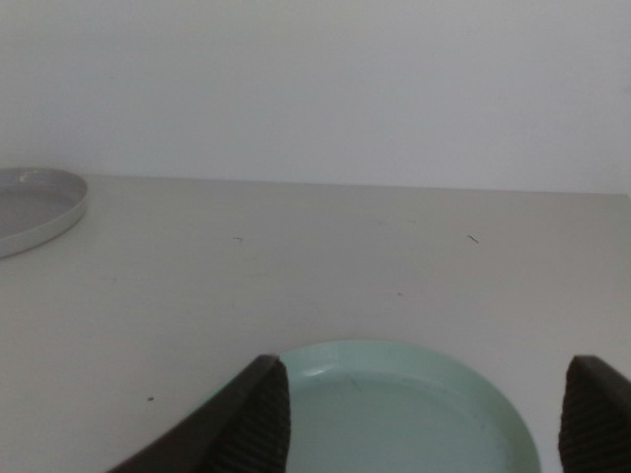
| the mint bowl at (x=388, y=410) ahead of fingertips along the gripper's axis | 7.3 in. |
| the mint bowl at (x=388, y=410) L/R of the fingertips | Left. |
